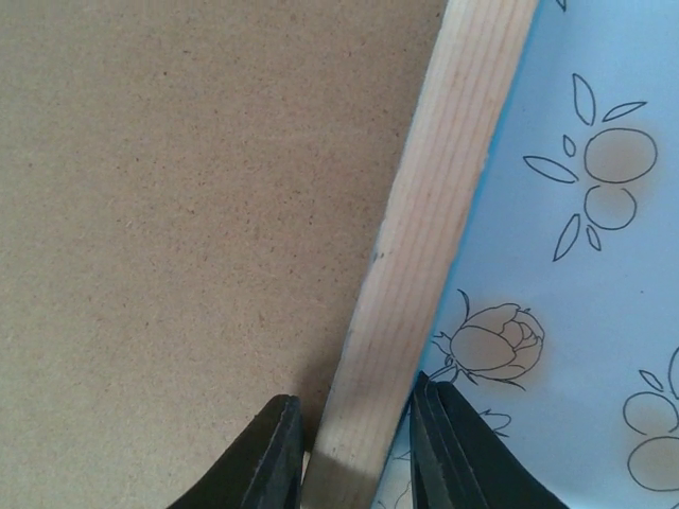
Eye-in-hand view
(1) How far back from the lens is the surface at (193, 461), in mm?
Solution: 119 millimeters
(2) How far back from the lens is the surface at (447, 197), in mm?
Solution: 89 millimeters
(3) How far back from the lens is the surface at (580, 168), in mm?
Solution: 90 millimeters
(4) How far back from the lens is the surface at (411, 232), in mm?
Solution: 90 millimeters
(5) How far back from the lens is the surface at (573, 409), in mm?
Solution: 92 millimeters
